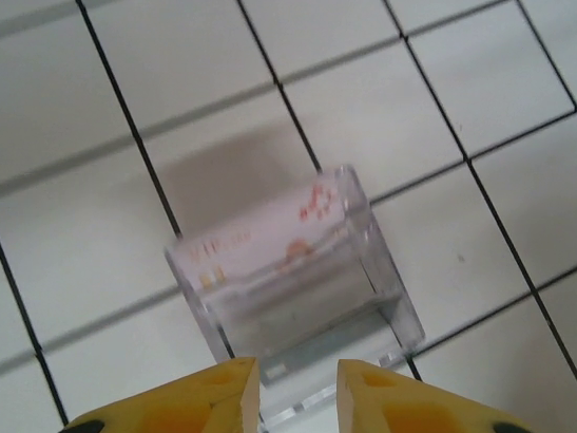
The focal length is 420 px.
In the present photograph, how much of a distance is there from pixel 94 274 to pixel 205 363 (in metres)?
0.086

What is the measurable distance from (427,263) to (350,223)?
2.93 inches

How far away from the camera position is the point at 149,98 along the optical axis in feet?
0.902

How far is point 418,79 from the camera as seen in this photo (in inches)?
11.70

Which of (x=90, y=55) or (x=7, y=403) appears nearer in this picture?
(x=7, y=403)

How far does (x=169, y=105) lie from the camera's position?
10.86 inches

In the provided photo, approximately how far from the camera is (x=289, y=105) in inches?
11.22

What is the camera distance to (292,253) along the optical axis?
221mm

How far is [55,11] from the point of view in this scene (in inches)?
11.00

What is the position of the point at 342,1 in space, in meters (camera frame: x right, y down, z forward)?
(0.039, -0.155, 0.302)

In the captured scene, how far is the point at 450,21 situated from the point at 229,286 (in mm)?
253

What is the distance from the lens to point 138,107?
273mm

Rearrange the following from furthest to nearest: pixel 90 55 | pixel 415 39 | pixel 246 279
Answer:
pixel 415 39 > pixel 90 55 > pixel 246 279

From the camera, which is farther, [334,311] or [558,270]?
[558,270]

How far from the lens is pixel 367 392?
72 millimetres

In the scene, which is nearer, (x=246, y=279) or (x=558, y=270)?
(x=246, y=279)

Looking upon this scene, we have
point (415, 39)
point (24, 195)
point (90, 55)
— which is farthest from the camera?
point (415, 39)

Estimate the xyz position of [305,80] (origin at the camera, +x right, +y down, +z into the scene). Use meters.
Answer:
(0.012, -0.093, 0.288)

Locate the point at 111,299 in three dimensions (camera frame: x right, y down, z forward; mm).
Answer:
(-107, 50, 250)

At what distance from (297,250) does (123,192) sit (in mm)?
120

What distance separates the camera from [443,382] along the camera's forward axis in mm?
261

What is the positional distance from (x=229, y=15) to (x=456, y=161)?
0.187 m

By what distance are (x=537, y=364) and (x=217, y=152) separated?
0.252 m
